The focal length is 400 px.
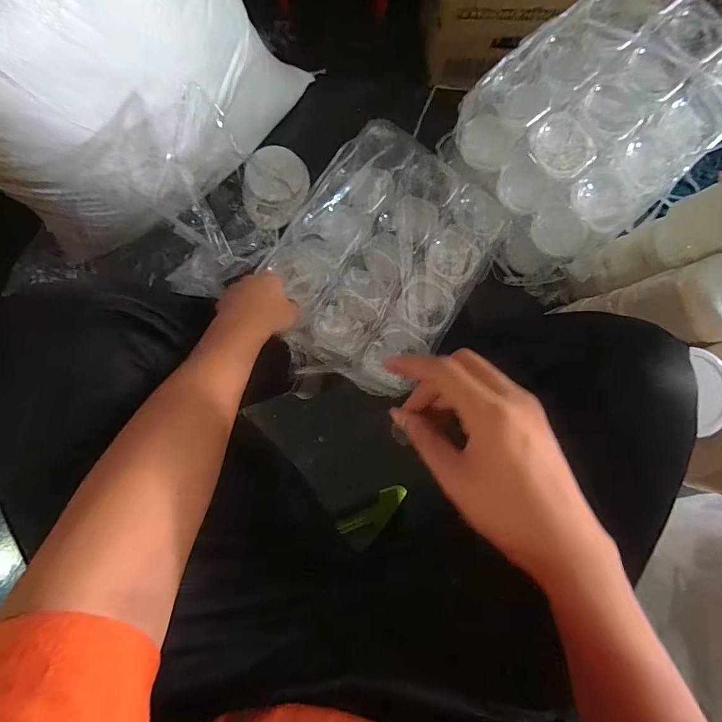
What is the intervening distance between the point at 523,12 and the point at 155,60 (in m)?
0.630

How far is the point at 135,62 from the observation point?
48.0 centimetres

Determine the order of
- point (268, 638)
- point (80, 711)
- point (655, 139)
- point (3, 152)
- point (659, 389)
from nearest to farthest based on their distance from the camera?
point (80, 711) → point (659, 389) → point (268, 638) → point (3, 152) → point (655, 139)

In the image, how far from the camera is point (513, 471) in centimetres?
21.9

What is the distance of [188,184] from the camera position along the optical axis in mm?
493

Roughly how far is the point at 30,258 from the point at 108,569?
0.679m

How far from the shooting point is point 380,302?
23.97 inches

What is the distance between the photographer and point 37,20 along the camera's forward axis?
1.312 feet

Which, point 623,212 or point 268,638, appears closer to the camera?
point 268,638

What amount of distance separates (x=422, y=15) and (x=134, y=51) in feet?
1.916

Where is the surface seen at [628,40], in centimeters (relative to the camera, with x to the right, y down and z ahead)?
(39.6, -47.4, 55.0)

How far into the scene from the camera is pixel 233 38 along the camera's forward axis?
1.922 feet

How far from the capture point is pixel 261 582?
1.265 ft

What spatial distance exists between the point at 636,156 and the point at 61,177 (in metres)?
0.757

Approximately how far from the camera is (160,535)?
0.237m

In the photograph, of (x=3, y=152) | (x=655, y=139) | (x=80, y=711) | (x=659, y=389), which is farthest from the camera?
(x=655, y=139)

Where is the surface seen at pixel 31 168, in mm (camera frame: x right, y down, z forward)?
(-372, -221, 488)

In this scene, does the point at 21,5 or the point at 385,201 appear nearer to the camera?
the point at 21,5

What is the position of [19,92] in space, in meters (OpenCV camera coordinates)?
(-0.332, -0.266, 0.419)

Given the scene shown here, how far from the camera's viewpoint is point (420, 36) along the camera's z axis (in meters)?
0.788

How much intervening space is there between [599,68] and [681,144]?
165 millimetres

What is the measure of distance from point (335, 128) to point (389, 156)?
0.959 ft

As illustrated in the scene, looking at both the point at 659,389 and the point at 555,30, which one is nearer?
the point at 659,389
